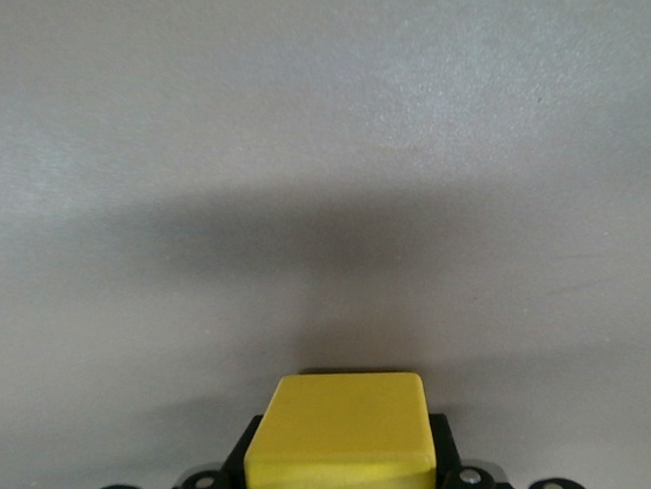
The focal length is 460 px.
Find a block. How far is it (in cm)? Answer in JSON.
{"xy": [343, 438], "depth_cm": 12.2}
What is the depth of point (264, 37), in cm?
13.6
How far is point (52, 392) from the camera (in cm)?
16.7
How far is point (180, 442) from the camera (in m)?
0.171
